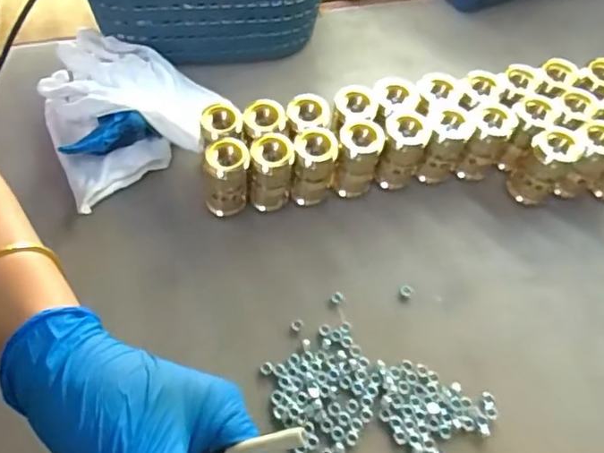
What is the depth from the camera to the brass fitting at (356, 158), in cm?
45.4
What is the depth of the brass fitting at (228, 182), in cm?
44.2
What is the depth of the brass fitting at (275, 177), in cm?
44.7
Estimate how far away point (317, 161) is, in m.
0.434
